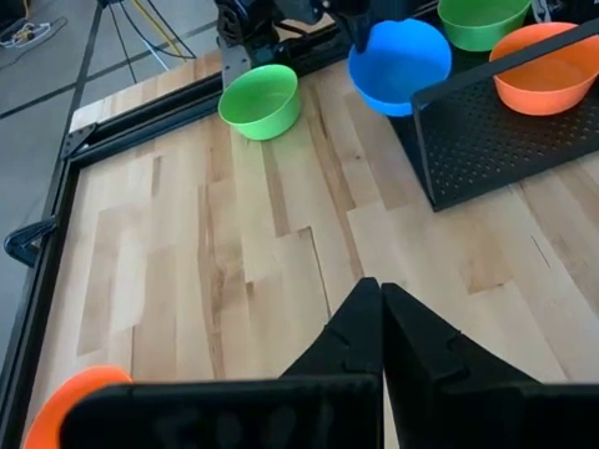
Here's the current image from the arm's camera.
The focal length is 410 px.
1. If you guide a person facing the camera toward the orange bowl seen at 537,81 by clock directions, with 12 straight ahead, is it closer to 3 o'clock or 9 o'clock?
9 o'clock.
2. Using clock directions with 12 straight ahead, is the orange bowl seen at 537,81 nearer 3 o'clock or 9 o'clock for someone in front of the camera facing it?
9 o'clock.
